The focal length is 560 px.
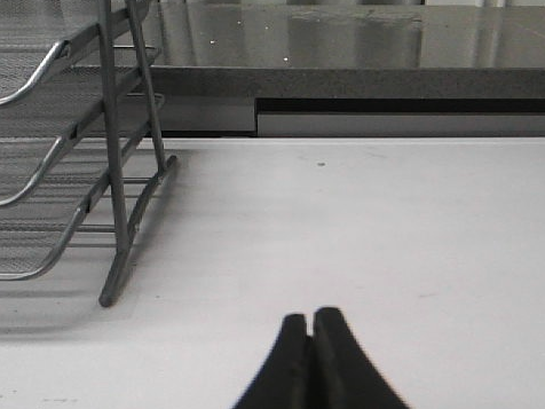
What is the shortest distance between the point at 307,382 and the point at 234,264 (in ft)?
1.339

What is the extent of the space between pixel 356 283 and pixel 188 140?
38.6cm

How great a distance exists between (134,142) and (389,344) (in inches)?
12.05

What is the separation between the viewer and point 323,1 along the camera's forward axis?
49.20 inches

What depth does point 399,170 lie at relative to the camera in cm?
65.5

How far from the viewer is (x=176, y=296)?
0.452 meters

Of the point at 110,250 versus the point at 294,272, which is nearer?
the point at 294,272

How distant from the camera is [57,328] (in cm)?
42.4

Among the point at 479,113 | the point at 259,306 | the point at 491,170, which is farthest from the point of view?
the point at 479,113

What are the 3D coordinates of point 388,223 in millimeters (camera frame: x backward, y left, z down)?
(-541, -114, 19)

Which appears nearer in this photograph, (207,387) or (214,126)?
(207,387)

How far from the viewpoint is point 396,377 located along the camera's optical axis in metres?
0.360

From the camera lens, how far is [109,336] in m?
0.412

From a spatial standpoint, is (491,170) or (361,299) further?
(491,170)

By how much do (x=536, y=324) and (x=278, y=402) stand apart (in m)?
0.375

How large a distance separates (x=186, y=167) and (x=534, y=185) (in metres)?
0.403

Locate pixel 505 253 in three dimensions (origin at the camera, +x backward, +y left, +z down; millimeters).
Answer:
(-484, -206, 44)

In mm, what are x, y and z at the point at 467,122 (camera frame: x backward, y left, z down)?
(-728, -259, -109)

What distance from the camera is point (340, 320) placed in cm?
10.6

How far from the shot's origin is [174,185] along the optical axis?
0.644m

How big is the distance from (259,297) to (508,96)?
1.496 ft

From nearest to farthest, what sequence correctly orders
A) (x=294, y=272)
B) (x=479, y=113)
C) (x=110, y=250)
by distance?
(x=294, y=272), (x=110, y=250), (x=479, y=113)

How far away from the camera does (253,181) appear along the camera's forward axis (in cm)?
64.5
